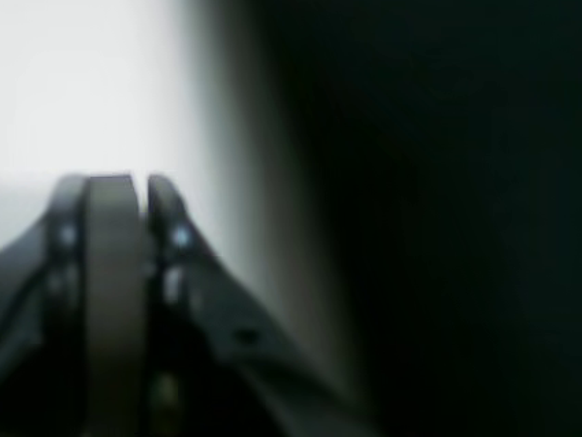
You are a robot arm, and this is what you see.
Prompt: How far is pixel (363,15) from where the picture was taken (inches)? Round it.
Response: It's roughly 6 inches from the lens.

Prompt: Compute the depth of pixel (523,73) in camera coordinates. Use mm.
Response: It's roughly 169 millimetres from the lens.

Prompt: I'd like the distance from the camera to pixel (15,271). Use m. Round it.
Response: I'd say 0.09 metres.

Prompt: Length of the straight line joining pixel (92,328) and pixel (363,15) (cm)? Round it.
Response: Best guess: 9 centimetres.

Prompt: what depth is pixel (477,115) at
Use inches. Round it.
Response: Close to 6 inches.

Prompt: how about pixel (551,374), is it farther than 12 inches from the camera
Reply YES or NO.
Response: NO

